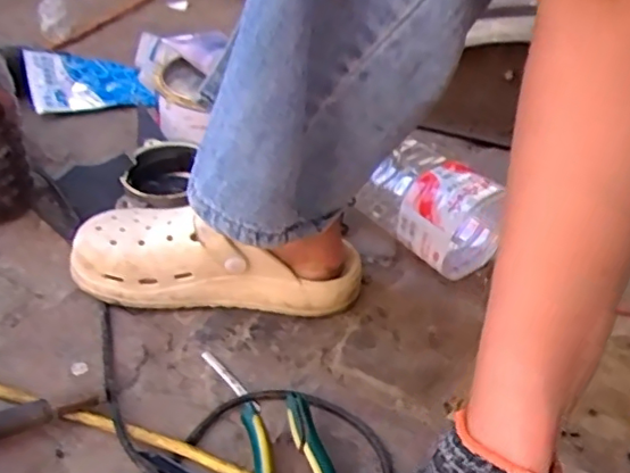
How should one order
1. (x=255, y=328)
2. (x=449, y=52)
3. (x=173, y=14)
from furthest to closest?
(x=173, y=14) → (x=255, y=328) → (x=449, y=52)

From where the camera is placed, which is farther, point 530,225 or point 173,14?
point 173,14

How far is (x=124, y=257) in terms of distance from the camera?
0.540 m

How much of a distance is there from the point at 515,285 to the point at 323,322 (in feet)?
0.989

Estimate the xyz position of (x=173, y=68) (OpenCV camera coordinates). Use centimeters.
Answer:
(-16.1, -19.1, 72.6)

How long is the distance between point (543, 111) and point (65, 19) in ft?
3.030

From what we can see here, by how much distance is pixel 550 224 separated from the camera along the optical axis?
0.933 feet

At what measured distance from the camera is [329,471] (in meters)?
0.423

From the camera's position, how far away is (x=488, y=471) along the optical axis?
0.257 metres

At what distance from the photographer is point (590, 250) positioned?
0.278 m

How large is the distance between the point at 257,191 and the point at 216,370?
7.12 inches

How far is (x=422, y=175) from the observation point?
0.610m

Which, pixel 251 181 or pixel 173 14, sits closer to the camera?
pixel 251 181

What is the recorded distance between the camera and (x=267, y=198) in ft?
1.316

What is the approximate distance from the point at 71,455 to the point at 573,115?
39.1 cm

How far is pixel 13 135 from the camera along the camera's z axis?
60.7cm

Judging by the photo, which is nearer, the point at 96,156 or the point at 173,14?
the point at 96,156

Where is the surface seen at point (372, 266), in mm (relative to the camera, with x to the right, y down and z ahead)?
(58, 31, 639)

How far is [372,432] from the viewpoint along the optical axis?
1.569ft

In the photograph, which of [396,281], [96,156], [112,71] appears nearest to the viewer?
[396,281]

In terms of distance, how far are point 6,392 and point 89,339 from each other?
7.9 cm

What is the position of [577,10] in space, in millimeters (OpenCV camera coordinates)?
(119, -103, 294)

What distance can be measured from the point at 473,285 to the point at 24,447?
0.423 metres
